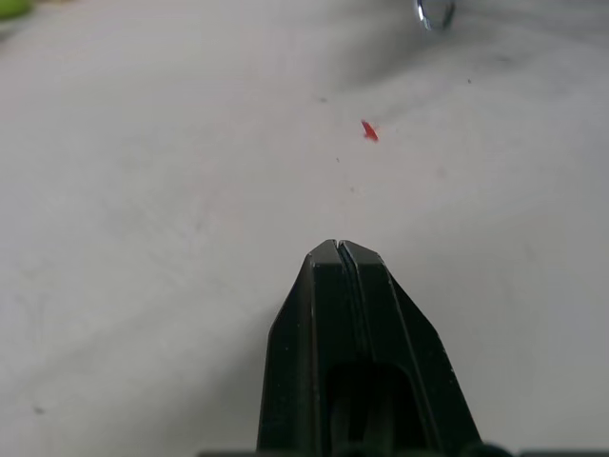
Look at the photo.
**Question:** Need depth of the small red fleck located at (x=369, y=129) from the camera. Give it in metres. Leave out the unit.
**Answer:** 0.198

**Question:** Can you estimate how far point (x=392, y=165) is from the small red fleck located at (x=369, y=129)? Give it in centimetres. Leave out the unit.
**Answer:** 2.7

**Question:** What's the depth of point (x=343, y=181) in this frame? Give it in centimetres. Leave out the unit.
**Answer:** 17.4

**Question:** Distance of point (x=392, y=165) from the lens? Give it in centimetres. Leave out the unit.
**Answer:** 18.3

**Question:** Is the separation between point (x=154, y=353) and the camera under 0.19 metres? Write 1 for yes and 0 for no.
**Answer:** 1

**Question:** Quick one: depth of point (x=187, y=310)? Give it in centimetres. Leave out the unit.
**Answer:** 13.0

